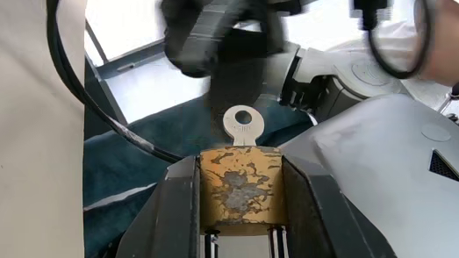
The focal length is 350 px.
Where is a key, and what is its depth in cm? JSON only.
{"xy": [240, 127], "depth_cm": 11.2}
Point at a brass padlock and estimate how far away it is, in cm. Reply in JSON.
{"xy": [239, 186], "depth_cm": 9.2}
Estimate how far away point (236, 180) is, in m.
0.09
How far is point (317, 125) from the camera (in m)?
0.29
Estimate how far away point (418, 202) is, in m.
0.20
